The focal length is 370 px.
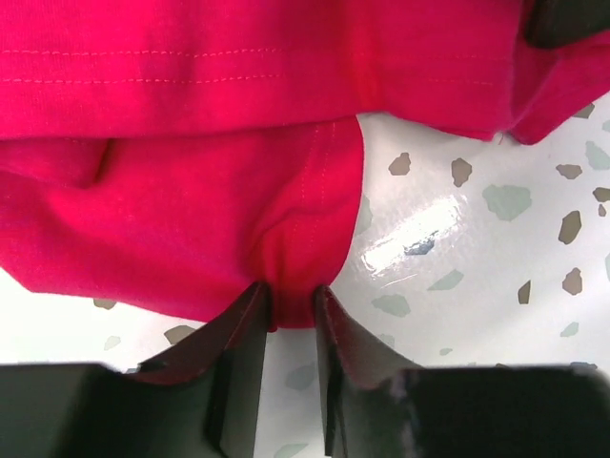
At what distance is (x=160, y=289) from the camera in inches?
5.43

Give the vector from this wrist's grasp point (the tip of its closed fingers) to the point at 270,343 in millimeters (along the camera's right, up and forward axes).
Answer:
(-9, -22, 6)

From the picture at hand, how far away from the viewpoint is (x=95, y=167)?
0.124m

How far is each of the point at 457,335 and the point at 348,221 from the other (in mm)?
68

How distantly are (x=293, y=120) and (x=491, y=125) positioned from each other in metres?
0.063

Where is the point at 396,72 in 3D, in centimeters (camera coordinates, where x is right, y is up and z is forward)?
(2.7, 5.1, 11.9)

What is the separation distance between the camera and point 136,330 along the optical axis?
15.4cm

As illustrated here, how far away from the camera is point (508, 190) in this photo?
5.87 inches

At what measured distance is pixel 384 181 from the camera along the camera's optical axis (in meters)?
0.149

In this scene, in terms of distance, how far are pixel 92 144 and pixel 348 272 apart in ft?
0.334

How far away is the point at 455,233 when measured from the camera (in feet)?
0.494

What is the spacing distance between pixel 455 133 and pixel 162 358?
0.116 meters

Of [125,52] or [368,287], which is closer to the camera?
[125,52]

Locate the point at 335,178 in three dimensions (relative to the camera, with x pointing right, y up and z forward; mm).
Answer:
(9, 20, 138)

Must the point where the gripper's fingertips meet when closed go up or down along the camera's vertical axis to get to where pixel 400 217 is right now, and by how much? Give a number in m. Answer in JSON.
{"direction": "up", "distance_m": 0.030}

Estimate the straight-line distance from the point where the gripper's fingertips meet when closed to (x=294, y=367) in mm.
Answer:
33

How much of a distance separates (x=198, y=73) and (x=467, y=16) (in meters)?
0.079

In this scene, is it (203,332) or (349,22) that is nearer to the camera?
(203,332)

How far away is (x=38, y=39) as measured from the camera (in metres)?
0.096

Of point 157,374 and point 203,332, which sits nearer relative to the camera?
point 157,374

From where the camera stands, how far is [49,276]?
13.0 centimetres

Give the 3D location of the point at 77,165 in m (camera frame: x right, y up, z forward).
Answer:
(-0.074, 0.021, 0.116)

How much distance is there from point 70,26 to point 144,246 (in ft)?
0.231

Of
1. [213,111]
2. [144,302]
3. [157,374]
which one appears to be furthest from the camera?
[144,302]

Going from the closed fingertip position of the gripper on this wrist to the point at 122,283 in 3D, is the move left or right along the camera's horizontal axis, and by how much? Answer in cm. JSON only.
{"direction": "left", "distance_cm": 6.1}

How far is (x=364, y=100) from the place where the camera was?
0.131 metres

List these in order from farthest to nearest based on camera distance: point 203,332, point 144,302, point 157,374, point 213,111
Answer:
point 144,302 > point 213,111 > point 203,332 > point 157,374
